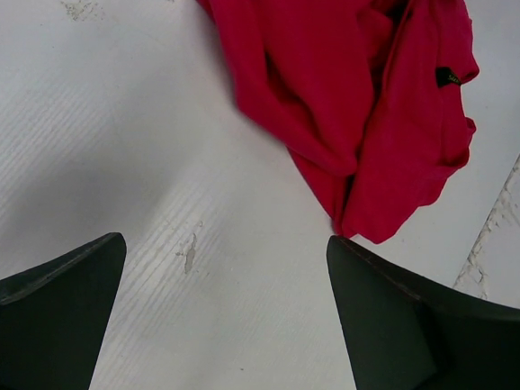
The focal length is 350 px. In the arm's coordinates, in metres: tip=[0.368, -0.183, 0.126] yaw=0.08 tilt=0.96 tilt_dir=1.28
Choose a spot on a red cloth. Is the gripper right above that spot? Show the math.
Red cloth: pixel (333, 60)
Going straight down, the gripper lands at: (162, 225)
Error right in the image ≈ 0.107 m
Error up in the image ≈ 0.115 m
Image right, in the arm's axes = (cos(yaw), sin(yaw)) = (cos(0.08), sin(0.08)) = (0.997, 0.080)
Image up, in the arm's axes = (-sin(yaw), cos(yaw)) = (-0.080, 0.997)
Move = error right × image right + error up × image up = 0.107 × (0.997, 0.080) + 0.115 × (-0.080, 0.997) = (0.097, 0.123) m
New position = tip + move = (0.368, -0.183) + (0.097, 0.123) = (0.465, -0.060) m
Length of the move = √(0.097² + 0.123²) = 0.157 m
Lined up (within 0.02 m)? 0.157 ≥ 0.02, so no
